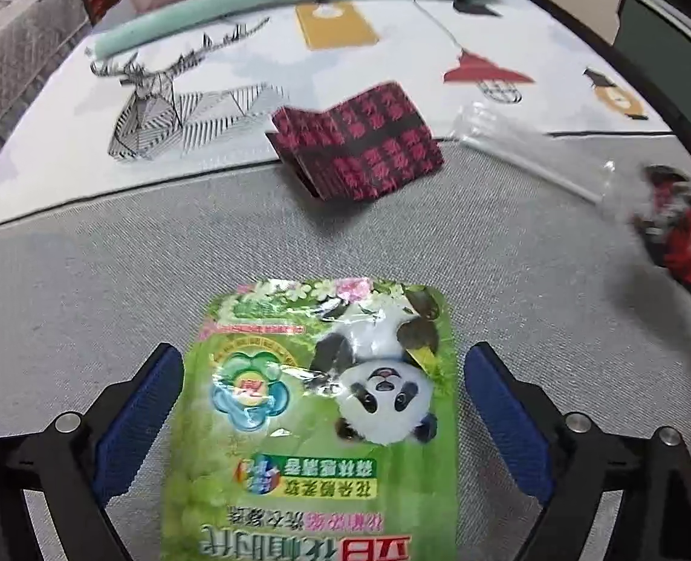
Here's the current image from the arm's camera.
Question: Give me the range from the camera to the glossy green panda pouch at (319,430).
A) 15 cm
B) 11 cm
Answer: B

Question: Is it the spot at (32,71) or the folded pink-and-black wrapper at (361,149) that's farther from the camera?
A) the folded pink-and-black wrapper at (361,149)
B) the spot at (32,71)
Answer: B

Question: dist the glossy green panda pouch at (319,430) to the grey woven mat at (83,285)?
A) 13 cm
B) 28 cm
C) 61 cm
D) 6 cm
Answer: A

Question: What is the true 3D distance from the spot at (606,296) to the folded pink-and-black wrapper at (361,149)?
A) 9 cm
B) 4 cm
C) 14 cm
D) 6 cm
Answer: C

